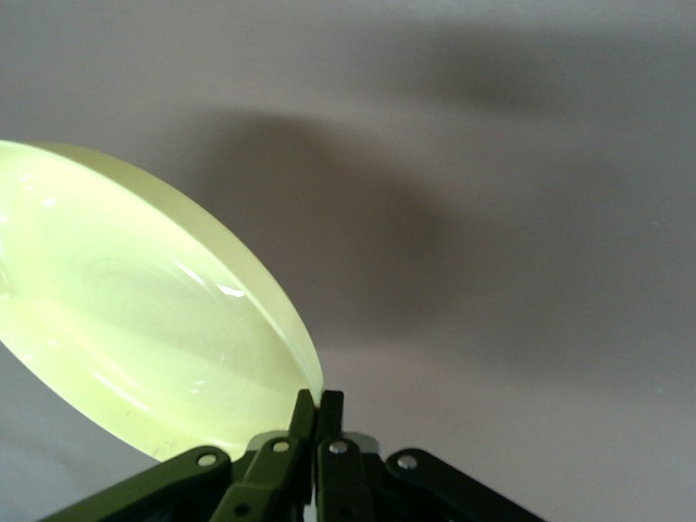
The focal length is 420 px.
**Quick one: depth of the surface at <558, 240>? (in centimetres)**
26.1

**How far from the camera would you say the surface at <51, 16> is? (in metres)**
0.270

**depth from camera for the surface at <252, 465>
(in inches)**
4.3

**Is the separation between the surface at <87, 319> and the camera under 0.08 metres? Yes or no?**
no

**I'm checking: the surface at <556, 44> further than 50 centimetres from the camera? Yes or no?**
no

